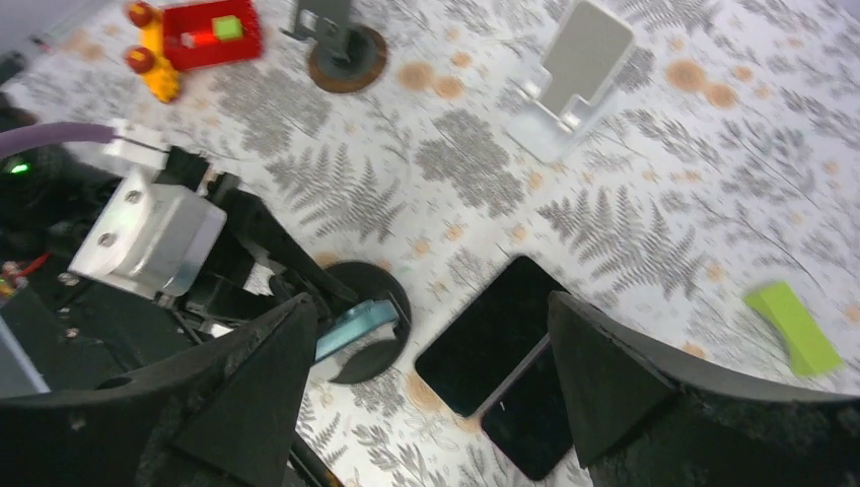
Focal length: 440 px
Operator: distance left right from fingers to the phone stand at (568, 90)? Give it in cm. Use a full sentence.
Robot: Centering the tool tip on the phone stand at (568, 90) calls for a sideways translation of 12.0 centimetres right.
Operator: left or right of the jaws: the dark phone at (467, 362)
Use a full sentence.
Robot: The dark phone at (467, 362) lies to the gripper's right.
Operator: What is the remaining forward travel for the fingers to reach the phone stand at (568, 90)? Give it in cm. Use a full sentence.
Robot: The forward distance from the fingertips along the gripper's pointing direction to the phone stand at (568, 90) is 27.7 centimetres.
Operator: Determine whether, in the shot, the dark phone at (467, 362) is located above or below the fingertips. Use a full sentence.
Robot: The dark phone at (467, 362) appears below the fingertips in the shot.
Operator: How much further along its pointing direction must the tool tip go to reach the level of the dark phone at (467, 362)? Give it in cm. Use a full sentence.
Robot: Along where the gripper points, the separation between its tips and the dark phone at (467, 362) is 8.7 centimetres.
